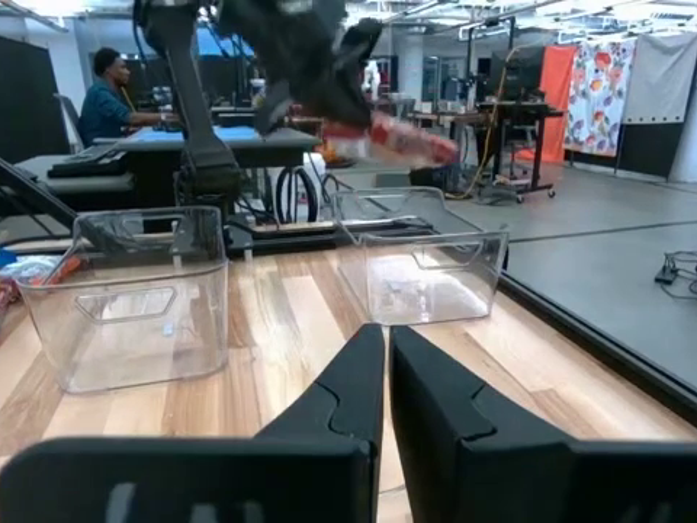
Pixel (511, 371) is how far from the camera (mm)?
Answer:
443 mm.
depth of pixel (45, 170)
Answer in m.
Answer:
1.147 m.
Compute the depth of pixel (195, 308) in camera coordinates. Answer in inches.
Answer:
16.1 in.
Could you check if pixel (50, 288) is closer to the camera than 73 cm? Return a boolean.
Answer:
True
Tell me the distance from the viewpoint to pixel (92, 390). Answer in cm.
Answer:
40.4 cm.
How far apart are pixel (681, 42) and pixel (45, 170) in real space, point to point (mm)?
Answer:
6034 mm.
